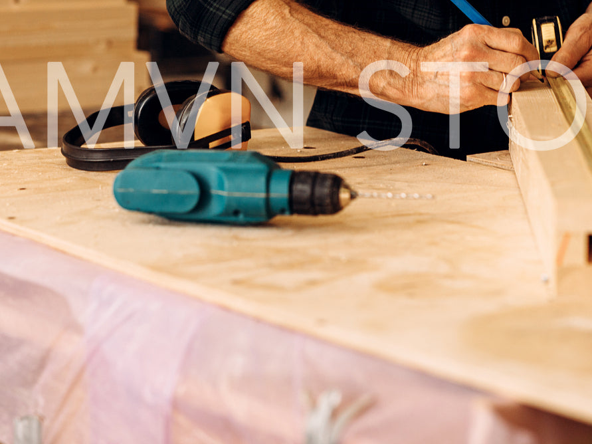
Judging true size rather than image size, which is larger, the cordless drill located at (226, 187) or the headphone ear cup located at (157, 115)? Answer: The cordless drill.
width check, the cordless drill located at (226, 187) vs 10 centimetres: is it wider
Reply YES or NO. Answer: NO.
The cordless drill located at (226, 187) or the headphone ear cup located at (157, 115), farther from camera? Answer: The headphone ear cup.
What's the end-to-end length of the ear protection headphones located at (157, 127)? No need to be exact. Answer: 22 centimetres.
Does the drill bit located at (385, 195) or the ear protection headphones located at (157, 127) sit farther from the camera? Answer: The ear protection headphones.
